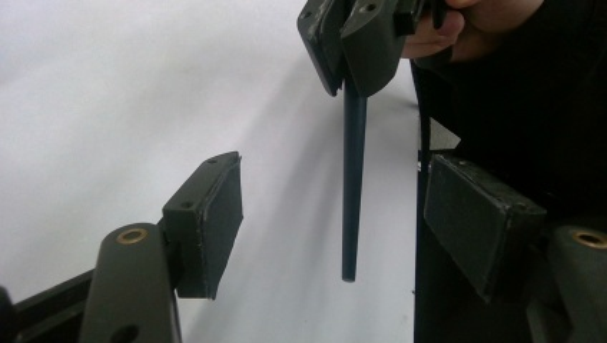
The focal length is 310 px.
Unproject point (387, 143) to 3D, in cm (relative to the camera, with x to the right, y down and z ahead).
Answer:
(7.4, -2.5, 27.7)

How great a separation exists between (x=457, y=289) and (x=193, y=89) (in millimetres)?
227

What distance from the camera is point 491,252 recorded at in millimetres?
72

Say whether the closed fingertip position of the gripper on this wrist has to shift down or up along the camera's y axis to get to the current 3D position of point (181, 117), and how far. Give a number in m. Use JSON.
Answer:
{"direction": "up", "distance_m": 0.036}

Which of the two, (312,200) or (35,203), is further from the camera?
(312,200)

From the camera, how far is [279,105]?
0.242m

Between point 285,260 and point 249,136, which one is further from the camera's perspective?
point 249,136

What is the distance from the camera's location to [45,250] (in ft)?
0.423

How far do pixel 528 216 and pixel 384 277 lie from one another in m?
0.145

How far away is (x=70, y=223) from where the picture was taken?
0.138m

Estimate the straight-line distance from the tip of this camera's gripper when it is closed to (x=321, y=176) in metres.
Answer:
0.110

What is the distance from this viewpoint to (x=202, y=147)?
0.190 m

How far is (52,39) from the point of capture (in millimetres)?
184

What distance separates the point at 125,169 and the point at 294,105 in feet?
0.436

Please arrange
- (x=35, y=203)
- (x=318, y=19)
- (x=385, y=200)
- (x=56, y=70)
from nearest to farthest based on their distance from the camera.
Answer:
1. (x=318, y=19)
2. (x=35, y=203)
3. (x=56, y=70)
4. (x=385, y=200)

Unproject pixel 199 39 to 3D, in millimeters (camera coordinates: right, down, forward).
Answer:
(-81, -104, 242)

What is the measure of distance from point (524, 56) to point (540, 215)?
0.550 feet

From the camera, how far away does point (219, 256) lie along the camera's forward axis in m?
0.085

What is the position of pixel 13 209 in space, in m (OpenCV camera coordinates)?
(-0.124, 0.016, 0.132)

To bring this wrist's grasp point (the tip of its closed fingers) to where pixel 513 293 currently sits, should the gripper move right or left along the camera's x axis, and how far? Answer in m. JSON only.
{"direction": "right", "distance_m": 0.039}

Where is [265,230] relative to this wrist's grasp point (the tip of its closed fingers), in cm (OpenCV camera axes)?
(-3.2, 3.2, 6.8)

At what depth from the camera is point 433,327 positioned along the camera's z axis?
0.193 meters

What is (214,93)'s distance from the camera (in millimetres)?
218

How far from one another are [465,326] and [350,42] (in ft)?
0.631

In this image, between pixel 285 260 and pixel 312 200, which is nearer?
pixel 285 260

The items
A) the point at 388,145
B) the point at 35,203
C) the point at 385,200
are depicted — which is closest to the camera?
the point at 35,203
